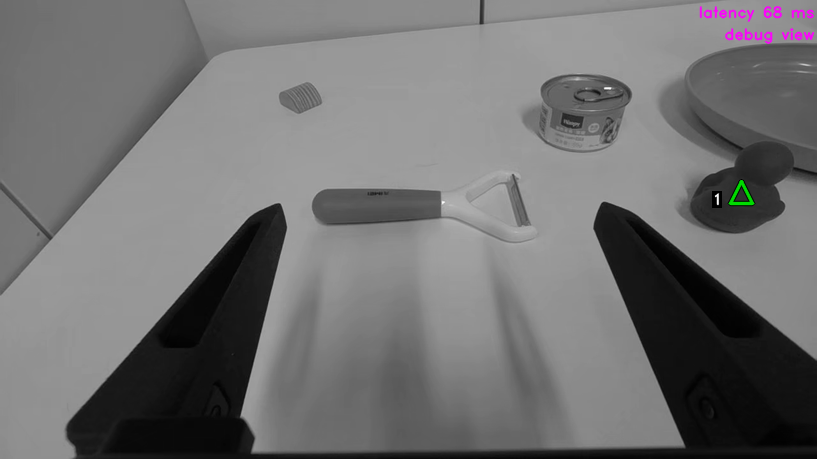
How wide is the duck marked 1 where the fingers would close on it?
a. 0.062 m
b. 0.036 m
b
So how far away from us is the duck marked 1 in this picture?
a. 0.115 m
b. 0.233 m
b
